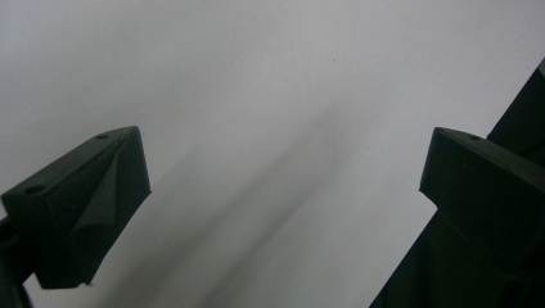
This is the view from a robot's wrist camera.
viewer distance to the point at (28, 238) (cm):
5.3
the point at (303, 48) observed depth (cm):
20.4
the point at (446, 25) z distance from camera (cm):
32.6
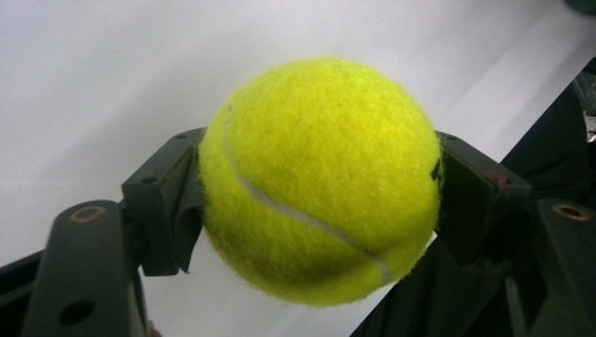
viewer distance to the point at (149, 239) (cm):
7.7
the point at (87, 177) observed depth (cm):
13.1
the point at (373, 59) z distance from camera (cm):
20.7
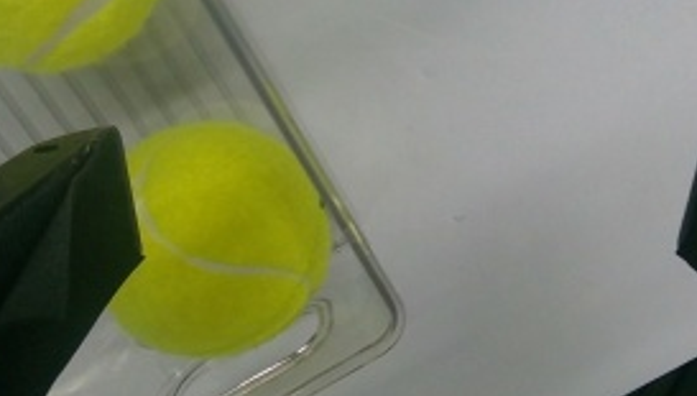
viewer distance to the point at (580, 75) (cm):
21.0
the point at (381, 358) observed depth (cm):
19.4
the point at (463, 47) z distance from camera (cm):
20.0
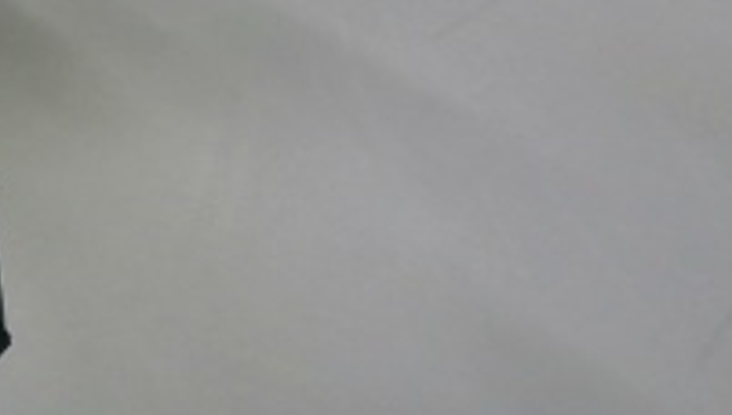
viewer distance to the point at (624, 5) (cm):
29.3
the point at (216, 52) observed depth (cm):
24.6
the point at (38, 70) z distance from camera (cm):
23.0
